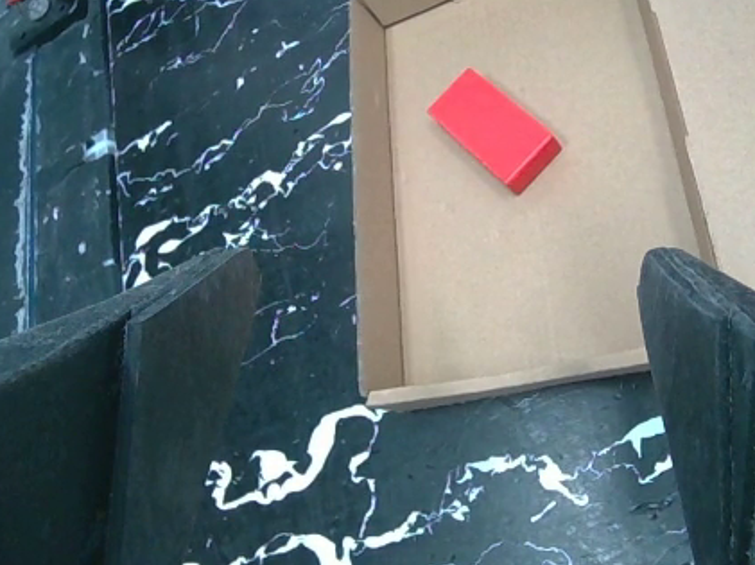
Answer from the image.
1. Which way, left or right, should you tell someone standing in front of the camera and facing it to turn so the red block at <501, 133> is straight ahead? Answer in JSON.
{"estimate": "left"}
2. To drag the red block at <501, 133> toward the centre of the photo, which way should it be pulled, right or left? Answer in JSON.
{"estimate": "left"}
